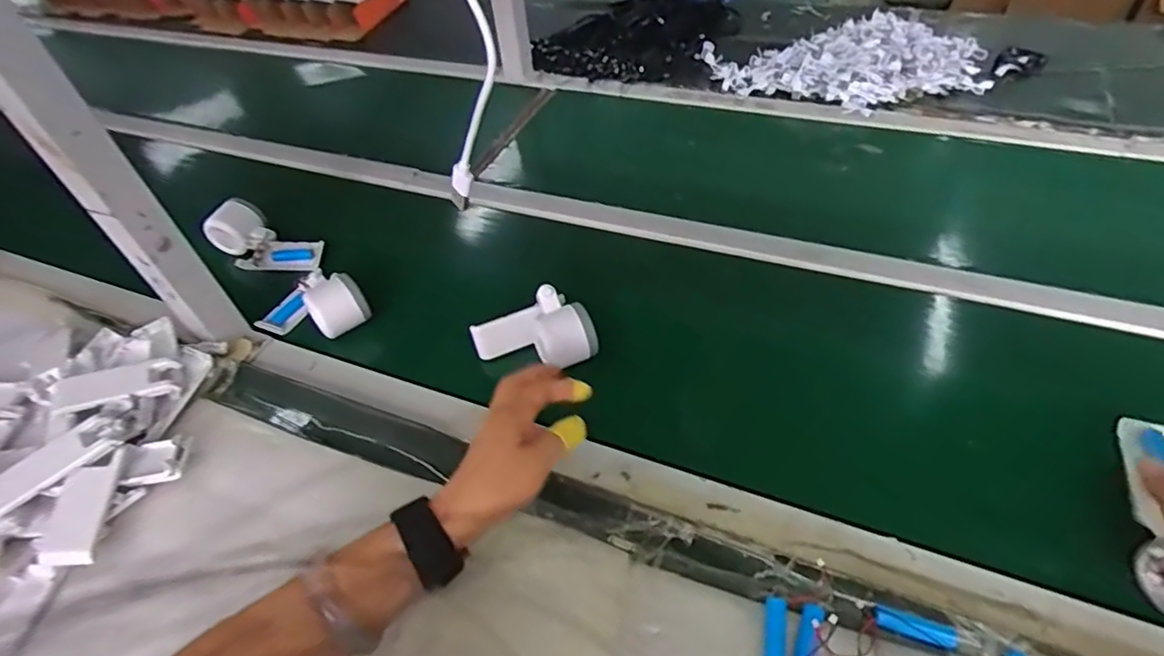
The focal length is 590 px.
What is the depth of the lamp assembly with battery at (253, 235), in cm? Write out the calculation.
Endpoints: (210, 214), (316, 271)
Physical size ≈ 15.1 cm
Apparent size = √((316 − 210)² + (271 − 214)²) = 120 px
Distance from the camera = focal length × physical size ÷ apparent size = 590 × 15.1 ÷ 120 = 74.2 cm
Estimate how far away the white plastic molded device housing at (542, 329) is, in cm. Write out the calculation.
Endpoints: (469, 329), (594, 329)
Physical size ≈ 13.0 cm
Apparent size = 594 − 469 = 125 px
Distance from the camera = focal length × physical size ÷ apparent size = 590 × 13.0 ÷ 125 = 61.4 cm
